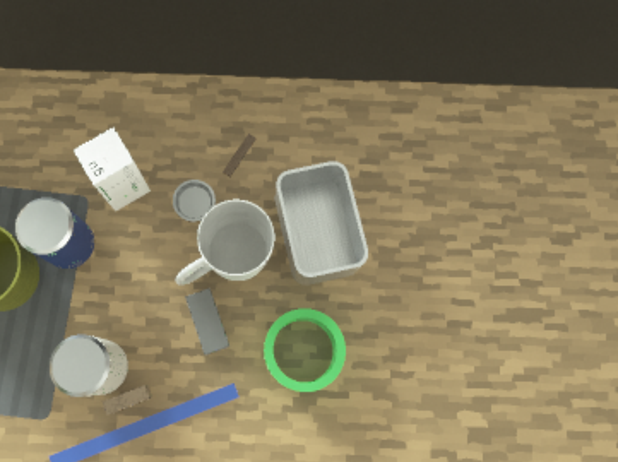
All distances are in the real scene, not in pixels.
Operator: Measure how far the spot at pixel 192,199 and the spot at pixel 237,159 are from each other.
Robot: 8 cm
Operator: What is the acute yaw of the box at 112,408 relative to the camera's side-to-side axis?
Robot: 22 degrees
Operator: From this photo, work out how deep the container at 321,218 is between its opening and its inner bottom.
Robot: 7 cm
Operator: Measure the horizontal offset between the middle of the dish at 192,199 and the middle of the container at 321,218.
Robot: 16 cm
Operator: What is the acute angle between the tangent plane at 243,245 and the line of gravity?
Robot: 90 degrees
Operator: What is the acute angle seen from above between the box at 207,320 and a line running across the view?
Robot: 69 degrees
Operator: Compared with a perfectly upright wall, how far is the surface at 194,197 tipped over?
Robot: 89 degrees
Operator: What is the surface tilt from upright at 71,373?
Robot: 90 degrees
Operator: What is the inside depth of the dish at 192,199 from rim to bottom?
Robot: 1 cm
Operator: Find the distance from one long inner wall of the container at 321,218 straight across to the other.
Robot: 8 cm
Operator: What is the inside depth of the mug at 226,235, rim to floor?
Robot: 9 cm
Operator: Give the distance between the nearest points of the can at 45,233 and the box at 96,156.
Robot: 4 cm
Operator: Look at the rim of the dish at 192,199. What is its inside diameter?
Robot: 5 cm
